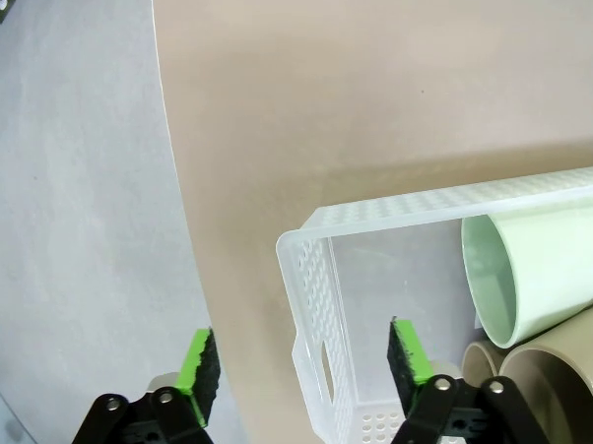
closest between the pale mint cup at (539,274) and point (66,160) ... The pale mint cup at (539,274)
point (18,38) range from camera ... 1076 millimetres
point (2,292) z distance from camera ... 1546 millimetres
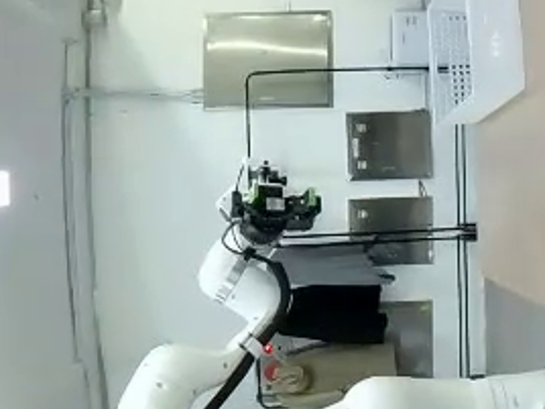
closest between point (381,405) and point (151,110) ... Point (381,405)
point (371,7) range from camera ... 4266 millimetres
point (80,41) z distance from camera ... 4092 millimetres
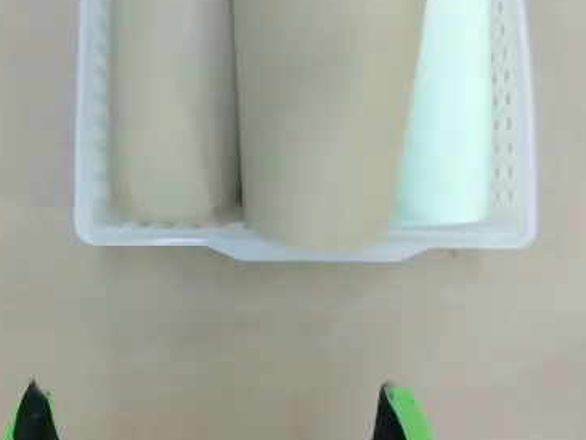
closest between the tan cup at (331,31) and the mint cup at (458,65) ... The tan cup
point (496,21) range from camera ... 277 millimetres
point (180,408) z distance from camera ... 301 millimetres
